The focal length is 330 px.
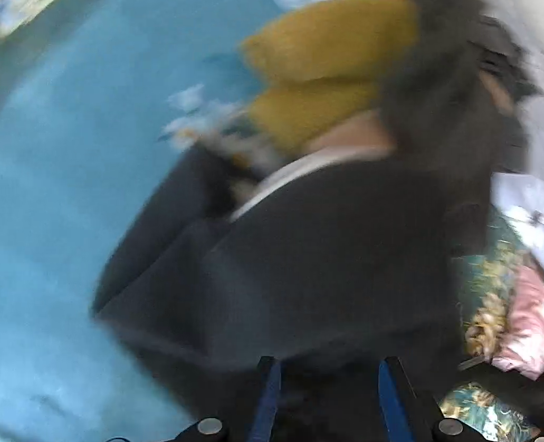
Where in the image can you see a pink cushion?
[531,325]

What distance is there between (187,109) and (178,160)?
2.53 inches

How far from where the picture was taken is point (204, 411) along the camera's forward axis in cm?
29.9

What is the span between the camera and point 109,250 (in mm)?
314

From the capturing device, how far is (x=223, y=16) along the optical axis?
0.373m

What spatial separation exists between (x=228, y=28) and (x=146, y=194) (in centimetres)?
23.9

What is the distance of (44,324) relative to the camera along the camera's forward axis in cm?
27.5

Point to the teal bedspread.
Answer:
(36,203)

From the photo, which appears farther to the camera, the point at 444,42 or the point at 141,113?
the point at 141,113

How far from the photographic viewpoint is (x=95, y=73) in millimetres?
325

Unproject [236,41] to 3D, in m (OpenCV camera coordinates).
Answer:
(-0.054, -0.232, 0.375)

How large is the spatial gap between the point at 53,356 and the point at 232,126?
1.057 ft

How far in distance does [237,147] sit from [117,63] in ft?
0.636

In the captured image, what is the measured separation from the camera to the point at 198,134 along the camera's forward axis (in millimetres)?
353

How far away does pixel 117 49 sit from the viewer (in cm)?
33.3

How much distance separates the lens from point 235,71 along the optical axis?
371 mm

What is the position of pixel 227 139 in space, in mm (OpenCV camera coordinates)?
(-50, -90, 349)

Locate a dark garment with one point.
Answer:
[320, 268]

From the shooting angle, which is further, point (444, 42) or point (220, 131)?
point (220, 131)

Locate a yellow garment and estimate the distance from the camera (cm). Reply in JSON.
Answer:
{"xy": [331, 46], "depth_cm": 26.4}
